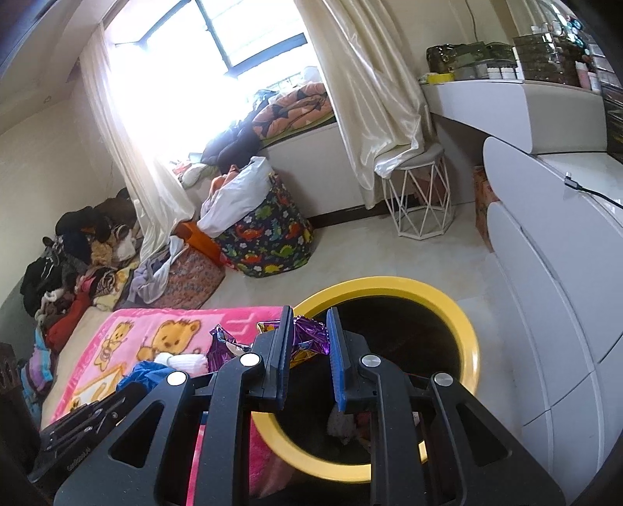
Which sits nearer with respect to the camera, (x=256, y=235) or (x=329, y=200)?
(x=256, y=235)

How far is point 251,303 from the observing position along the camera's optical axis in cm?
129.2

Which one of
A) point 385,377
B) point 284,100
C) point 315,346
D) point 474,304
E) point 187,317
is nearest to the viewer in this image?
point 385,377

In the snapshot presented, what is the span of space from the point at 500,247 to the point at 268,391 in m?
0.76

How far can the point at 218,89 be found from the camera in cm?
178.6

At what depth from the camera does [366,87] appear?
0.91m

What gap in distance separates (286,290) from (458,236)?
96.2cm

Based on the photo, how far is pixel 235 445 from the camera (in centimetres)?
4.2

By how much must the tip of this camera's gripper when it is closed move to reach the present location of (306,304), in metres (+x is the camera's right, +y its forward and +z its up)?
(-0.007, 0.222, -0.039)

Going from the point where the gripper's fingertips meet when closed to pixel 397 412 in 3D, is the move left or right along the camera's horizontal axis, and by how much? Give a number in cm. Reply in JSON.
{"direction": "right", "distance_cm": 2.3}

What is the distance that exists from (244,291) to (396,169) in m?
1.09

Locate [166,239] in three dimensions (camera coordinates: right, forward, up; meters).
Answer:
(-1.060, 1.524, 0.112)

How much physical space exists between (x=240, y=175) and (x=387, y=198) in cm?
80.8

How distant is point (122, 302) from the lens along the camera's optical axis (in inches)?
51.73

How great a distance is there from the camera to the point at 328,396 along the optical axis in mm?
371

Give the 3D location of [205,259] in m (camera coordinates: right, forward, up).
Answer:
(-0.749, 1.598, -0.033)

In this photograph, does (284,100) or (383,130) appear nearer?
(383,130)

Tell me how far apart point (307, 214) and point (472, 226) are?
1061 millimetres

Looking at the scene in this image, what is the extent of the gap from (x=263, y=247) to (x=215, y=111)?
1692mm

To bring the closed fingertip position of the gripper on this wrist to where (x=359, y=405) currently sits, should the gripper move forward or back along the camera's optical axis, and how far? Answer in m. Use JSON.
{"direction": "back", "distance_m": 0.065}

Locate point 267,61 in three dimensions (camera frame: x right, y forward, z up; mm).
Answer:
(-379, 1564, 1698)

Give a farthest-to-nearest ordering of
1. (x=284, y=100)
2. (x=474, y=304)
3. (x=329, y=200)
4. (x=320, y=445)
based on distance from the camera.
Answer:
1. (x=329, y=200)
2. (x=284, y=100)
3. (x=474, y=304)
4. (x=320, y=445)

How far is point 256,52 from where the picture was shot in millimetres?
1516

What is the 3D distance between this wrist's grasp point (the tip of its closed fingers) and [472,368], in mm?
182

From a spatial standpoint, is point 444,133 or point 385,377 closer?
point 385,377

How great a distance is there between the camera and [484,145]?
0.48 m

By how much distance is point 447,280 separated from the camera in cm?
89.3
